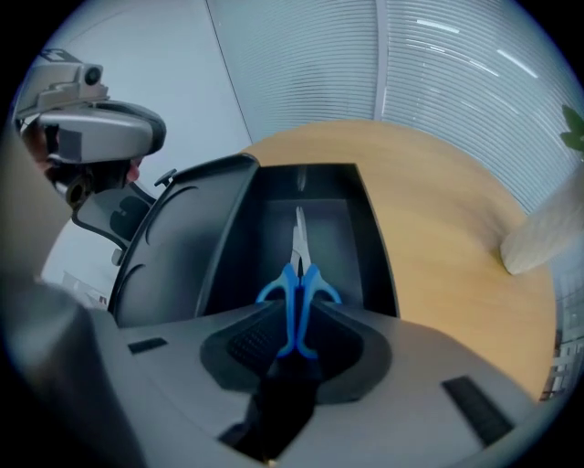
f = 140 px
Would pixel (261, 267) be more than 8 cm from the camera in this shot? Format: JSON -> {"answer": true}
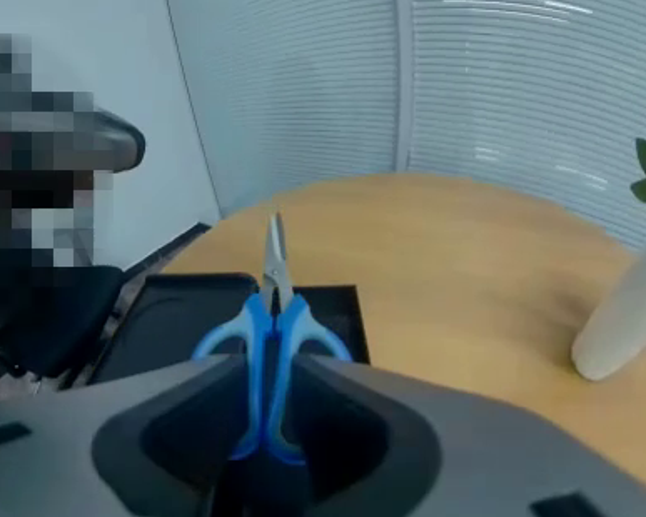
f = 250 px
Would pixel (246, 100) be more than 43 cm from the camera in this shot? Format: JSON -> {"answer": true}
